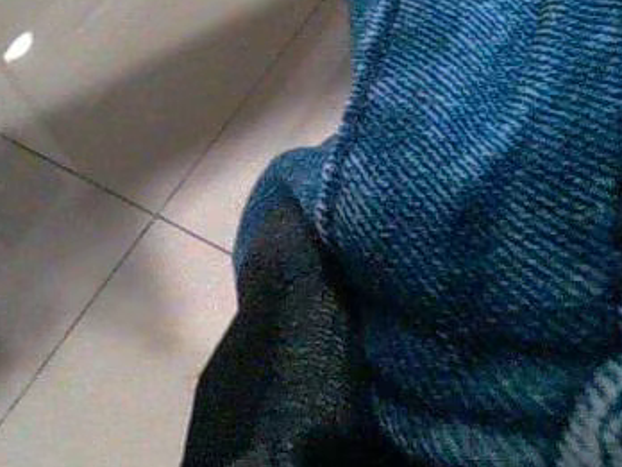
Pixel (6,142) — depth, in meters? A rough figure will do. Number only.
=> 1.00
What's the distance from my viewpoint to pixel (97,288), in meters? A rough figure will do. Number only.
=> 0.88
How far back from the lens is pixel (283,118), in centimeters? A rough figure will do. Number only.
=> 94
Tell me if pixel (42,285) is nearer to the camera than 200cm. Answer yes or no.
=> yes
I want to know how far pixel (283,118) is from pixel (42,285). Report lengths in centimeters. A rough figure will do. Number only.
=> 37
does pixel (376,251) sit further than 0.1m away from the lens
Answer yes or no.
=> no
